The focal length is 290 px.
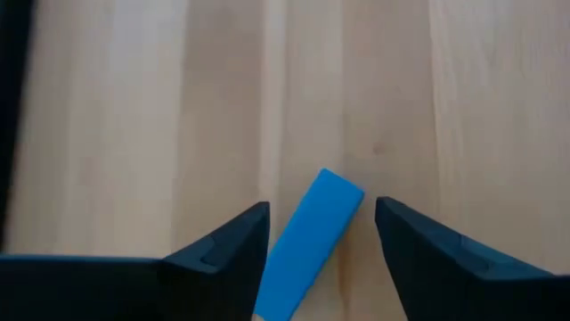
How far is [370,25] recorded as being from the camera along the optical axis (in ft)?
0.54

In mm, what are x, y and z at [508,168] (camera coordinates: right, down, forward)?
(115, 2, 148)

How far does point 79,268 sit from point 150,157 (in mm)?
143

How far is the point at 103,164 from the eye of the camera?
0.17 meters

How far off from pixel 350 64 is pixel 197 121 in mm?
93

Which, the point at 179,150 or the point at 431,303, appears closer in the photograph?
the point at 431,303

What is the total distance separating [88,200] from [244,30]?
0.443 ft

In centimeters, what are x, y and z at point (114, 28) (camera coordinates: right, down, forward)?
(-10.8, -8.5, 17.8)

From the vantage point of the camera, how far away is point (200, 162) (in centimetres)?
16.3

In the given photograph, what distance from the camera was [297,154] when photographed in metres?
0.16

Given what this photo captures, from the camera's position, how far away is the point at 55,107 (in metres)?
0.17

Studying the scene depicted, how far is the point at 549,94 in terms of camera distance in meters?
0.15

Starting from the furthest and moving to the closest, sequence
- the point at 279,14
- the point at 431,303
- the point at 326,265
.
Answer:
the point at 279,14, the point at 326,265, the point at 431,303

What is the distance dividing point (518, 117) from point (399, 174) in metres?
0.07

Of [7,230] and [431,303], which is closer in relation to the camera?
[431,303]

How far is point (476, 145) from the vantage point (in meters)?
0.15

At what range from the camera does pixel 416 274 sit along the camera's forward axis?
0.245 ft

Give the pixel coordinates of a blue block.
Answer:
(308, 244)
